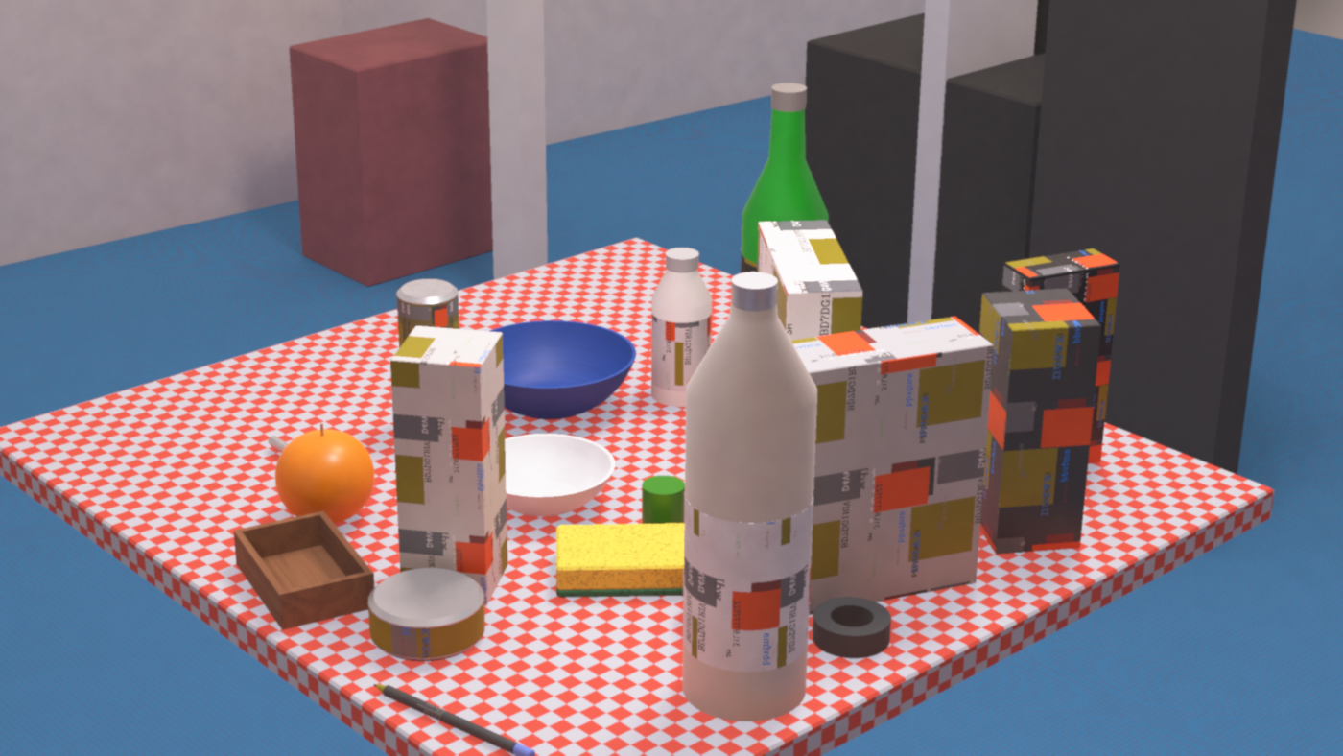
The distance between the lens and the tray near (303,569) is 170 centimeters.
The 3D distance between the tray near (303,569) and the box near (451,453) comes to 18 centimeters.
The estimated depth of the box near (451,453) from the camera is 161 centimeters.
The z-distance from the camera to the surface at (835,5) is 570 centimeters.
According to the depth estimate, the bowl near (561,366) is 204 centimeters from the camera.
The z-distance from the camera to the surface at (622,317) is 220 centimeters.
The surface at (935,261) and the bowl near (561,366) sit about 183 centimeters from each other.
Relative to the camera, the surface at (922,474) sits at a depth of 164 centimeters.
